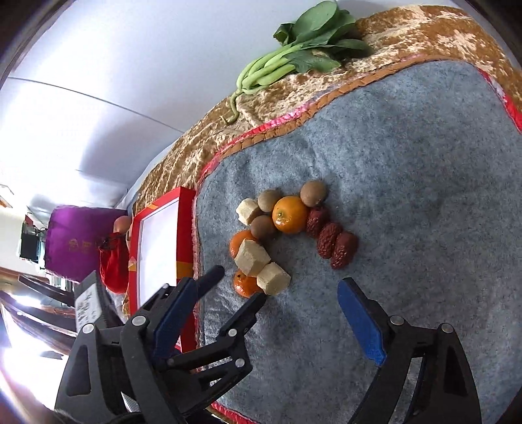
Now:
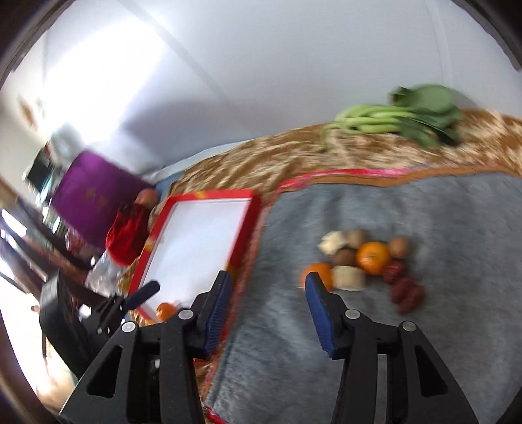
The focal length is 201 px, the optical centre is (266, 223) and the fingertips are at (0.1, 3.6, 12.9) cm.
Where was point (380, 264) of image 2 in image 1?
[295, 220]
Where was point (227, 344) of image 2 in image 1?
[201, 334]
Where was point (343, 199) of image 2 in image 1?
[250, 163]
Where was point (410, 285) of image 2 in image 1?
[336, 233]
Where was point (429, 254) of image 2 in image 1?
[352, 189]
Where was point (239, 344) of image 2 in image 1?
[208, 331]
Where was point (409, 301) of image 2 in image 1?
[340, 252]
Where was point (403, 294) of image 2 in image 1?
[330, 245]
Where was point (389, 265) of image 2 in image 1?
[307, 217]
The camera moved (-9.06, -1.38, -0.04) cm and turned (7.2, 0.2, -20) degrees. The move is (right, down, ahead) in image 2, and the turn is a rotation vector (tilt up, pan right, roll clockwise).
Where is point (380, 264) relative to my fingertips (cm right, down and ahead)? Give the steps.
Same point in image 1: (295, 220)
Lens distortion: too large to triangulate
Estimated depth ≈ 16.8 cm
Right of the camera ≈ 11.1 cm
Down from the camera ≈ 3.9 cm
From the fingertips = (right, down, depth) - fingertips = (11.1, 3.9, 16.8) - (0.1, 3.6, 12.9) = (11.0, 0.3, 3.9) cm
Between the fingers? no
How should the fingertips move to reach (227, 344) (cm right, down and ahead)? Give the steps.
Same point in image 1: (201, 334)
Lens distortion: too large to triangulate
Estimated depth ≈ 21.3 cm
Right of the camera ≈ -4.8 cm
Down from the camera ≈ 15.0 cm
From the fingertips = (right, down, depth) - fingertips = (-4.8, 15.0, 21.3) - (0.1, 3.6, 12.9) = (-4.9, 11.4, 8.4) cm
Between the fingers? no
